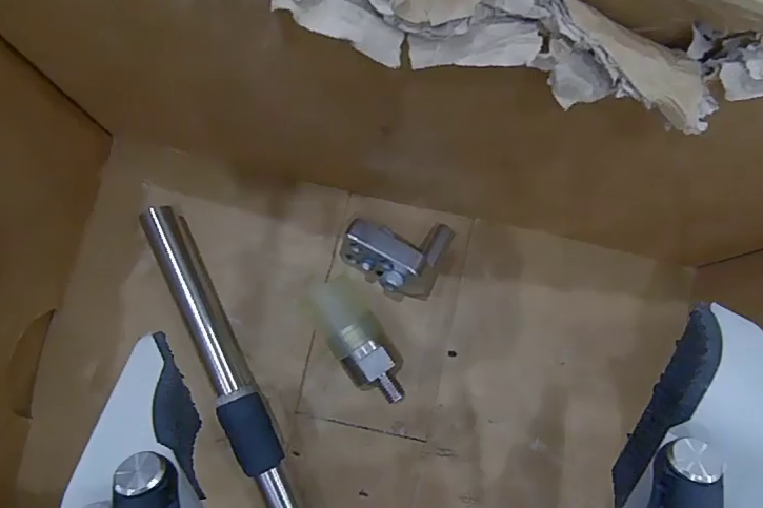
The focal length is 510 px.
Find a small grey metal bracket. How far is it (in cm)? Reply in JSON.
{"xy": [396, 261], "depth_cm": 22.1}
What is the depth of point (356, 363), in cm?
21.9
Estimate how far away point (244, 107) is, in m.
0.183
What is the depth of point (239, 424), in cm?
20.4
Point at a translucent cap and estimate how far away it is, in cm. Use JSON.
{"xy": [357, 339], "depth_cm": 21.8}
